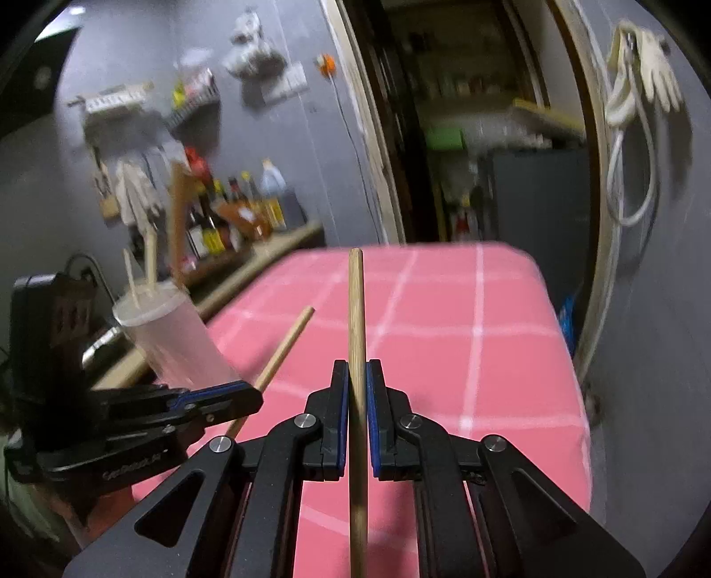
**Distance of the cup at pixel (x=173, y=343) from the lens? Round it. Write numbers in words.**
Twenty-one centimetres.

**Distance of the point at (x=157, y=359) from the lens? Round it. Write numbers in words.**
Twenty-three centimetres.

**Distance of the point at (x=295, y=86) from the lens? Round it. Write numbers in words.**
Sixty-six centimetres.

